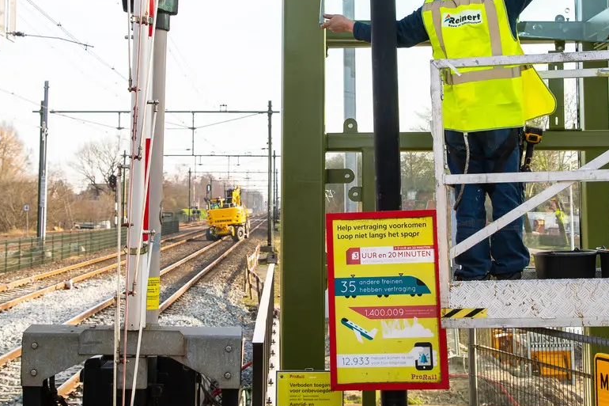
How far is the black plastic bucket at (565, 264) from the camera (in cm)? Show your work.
Edge pixels: (534, 265), (596, 263)
Actual span ≈ 30.5 cm
Span in the image = sqrt((596 - 534)^2 + (265 - 263)^2) = 62 px
Focal length ≈ 960 px
Distance = focal length * actual span / span in the image = 960 * 30.5 / 62 = 472.3 cm
